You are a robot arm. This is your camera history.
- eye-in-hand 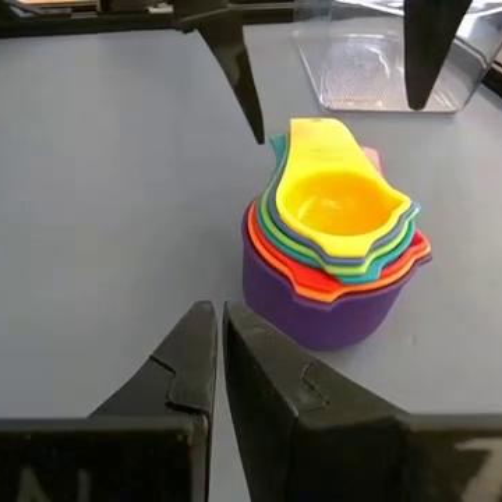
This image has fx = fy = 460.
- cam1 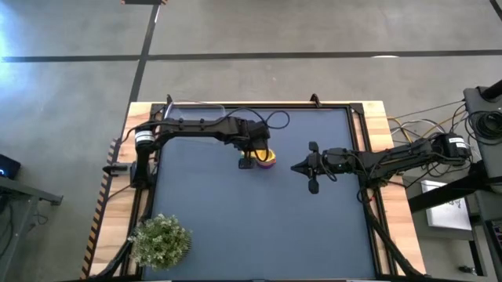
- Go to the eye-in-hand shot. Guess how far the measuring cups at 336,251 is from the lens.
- 0.188 metres
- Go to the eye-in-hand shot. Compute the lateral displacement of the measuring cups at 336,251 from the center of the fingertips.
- right 0.051 metres
